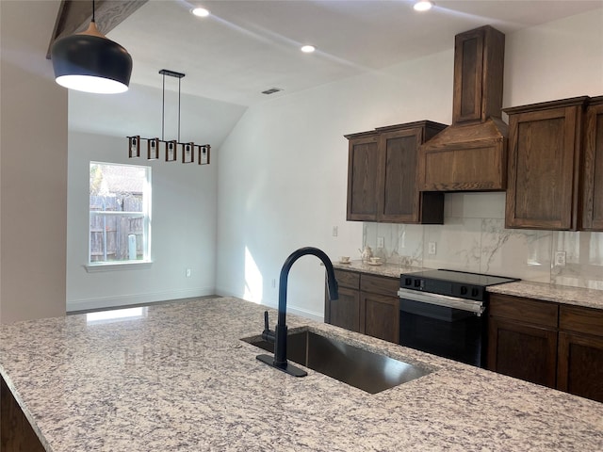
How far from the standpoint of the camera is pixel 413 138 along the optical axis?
152 inches

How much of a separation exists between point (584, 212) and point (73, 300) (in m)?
5.79

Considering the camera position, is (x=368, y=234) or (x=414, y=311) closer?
(x=414, y=311)

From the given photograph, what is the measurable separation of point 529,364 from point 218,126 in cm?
519

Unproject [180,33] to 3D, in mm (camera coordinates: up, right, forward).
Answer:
(1605, -1009, 3729)

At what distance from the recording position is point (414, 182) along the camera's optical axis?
3.86 metres

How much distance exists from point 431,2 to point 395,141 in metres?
1.22

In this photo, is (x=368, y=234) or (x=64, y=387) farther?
(x=368, y=234)

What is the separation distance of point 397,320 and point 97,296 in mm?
4329

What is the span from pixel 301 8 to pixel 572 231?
7.92 ft

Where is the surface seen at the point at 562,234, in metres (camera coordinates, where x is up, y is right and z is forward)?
(-0.07, 1.91, 3.28)

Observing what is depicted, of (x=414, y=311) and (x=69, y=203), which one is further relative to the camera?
(x=69, y=203)

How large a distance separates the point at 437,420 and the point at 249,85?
15.8 ft

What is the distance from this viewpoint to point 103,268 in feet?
20.1

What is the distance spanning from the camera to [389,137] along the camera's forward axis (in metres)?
4.05

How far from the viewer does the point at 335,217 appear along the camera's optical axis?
5.08 m

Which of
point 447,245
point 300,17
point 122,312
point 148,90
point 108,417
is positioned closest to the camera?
point 108,417

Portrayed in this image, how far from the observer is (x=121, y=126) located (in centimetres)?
601

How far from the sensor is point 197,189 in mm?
7016

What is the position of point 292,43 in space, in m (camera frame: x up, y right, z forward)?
(1.60, -0.08, 3.94)

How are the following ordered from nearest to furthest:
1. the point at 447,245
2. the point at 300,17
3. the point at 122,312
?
the point at 122,312 < the point at 300,17 < the point at 447,245

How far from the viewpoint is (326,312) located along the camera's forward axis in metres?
4.40

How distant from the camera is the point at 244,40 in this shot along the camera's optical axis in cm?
388
